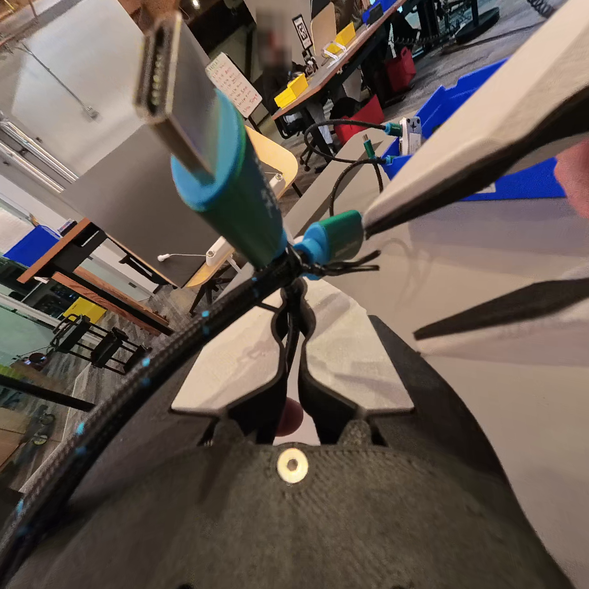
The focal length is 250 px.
Along the camera's viewing axis, pixel (240,296) is 63 mm out.
The estimated depth of pixel (86,49) from the camera is 3240 mm.
The camera depth at pixel (320,132) is 2430 mm.
Taking depth into account, pixel (196,313) and pixel (86,49) are 3908 mm apart.
